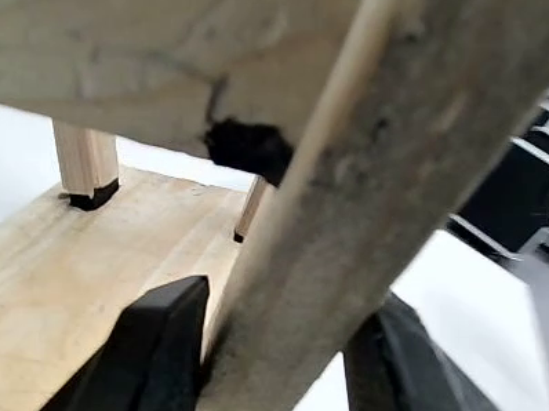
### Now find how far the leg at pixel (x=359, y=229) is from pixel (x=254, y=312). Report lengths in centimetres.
2.3

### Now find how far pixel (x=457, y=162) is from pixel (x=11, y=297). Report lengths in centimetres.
18.4

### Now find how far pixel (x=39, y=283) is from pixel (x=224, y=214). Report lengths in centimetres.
14.1

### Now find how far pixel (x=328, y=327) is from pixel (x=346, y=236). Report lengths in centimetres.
1.8

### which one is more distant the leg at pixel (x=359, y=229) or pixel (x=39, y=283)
pixel (x=39, y=283)

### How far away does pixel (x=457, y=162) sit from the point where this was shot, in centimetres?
5.4

